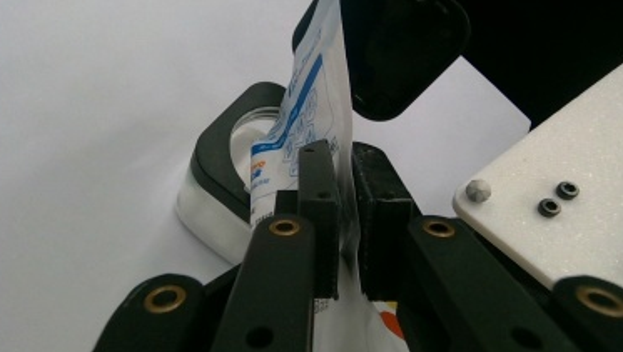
(1) Of the two, the spot at column 430, row 39 and the spot at column 42, row 167, which is closest to the camera?
1. the spot at column 430, row 39
2. the spot at column 42, row 167
Solution: 1
(2) Check the photo: how much farther is the spot at column 126, row 32 than the spot at column 435, row 244?
1. 9.9 cm
2. 19.9 cm
Solution: 2
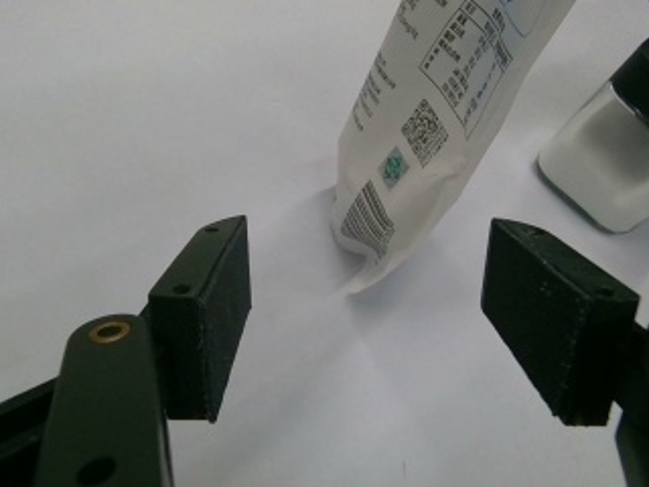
(3) Of the two, the spot at column 410, row 272 and the spot at column 122, row 27, which is closest to the camera?
1. the spot at column 122, row 27
2. the spot at column 410, row 272
Solution: 2
(4) Check the photo: how much farther is the jar at column 635, row 143 than the spot at column 481, row 352?
1. 6.3 cm
2. 3.0 cm
Solution: 2
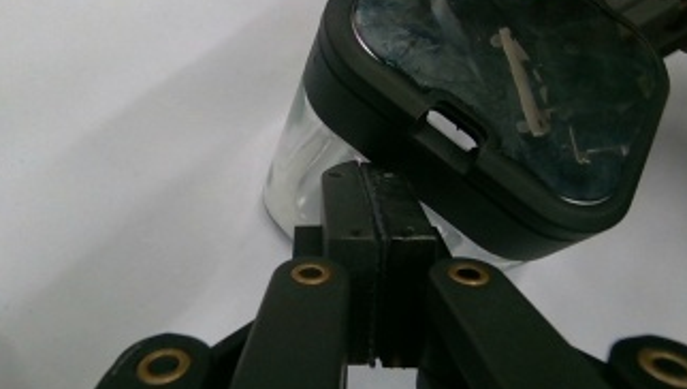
(5) Of the two, the spot at column 280, row 197 and the black latching lid at column 489, row 99, which is closest to the camera?
1. the black latching lid at column 489, row 99
2. the spot at column 280, row 197
Solution: 1
(6) Check the photo: how much farther is the spot at column 555, row 313 than the spot at column 82, row 148?
1. 2.9 cm
2. 0.9 cm
3. 1.7 cm
Solution: 1
